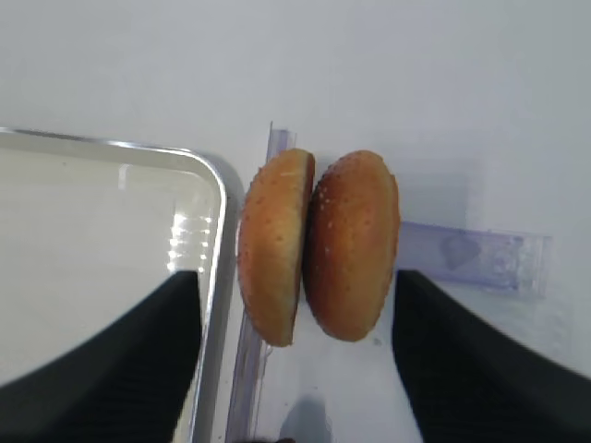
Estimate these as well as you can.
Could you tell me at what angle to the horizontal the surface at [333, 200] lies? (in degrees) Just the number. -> 57
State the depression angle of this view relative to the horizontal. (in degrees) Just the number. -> 89
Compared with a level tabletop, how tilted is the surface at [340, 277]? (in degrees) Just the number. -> 37
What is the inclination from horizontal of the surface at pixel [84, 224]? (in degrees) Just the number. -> 1
